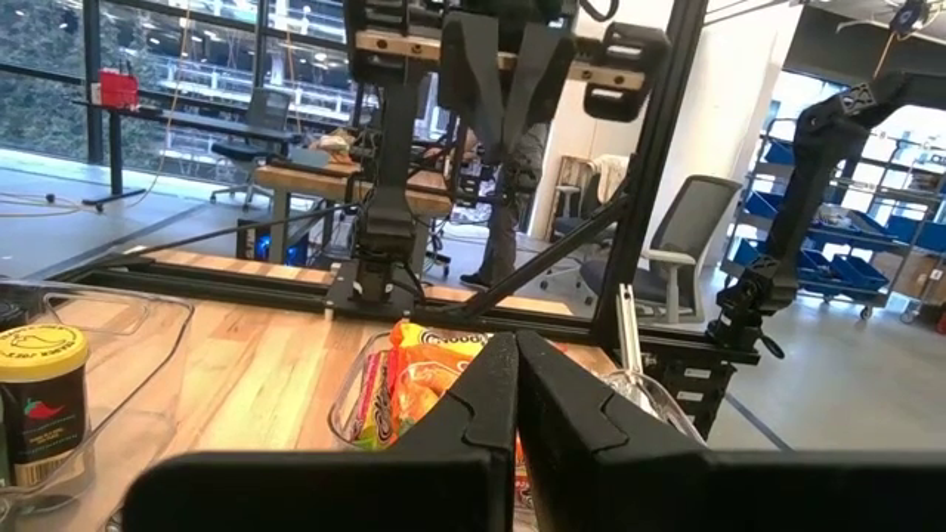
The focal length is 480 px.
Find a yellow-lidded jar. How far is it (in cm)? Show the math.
Location: (45, 348)
Edge pixels: (44, 324), (44, 479)
Size in pixels = 479 - 324 = 155 px
True size ≈ 9.8 cm
Distance = focal length × true size / size in pixels = 480 × 9.8 / 155 = 30.3 cm
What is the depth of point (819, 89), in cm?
405.1
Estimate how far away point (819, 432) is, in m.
2.378
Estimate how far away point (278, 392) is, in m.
0.486
